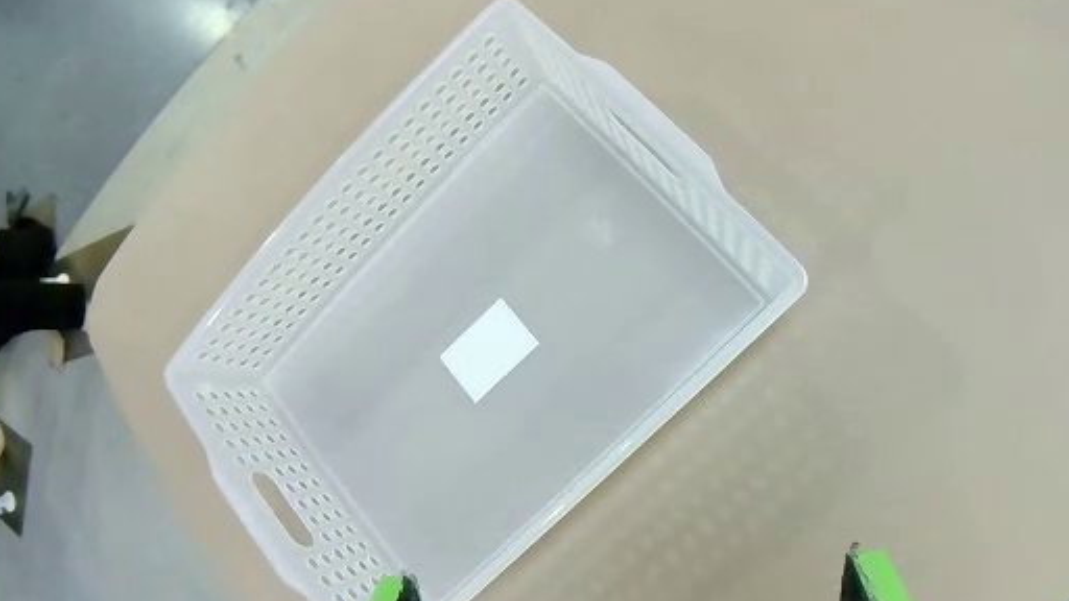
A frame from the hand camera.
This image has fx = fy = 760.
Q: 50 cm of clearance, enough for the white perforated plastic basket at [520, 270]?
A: Yes.
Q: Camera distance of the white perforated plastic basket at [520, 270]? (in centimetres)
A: 41.9
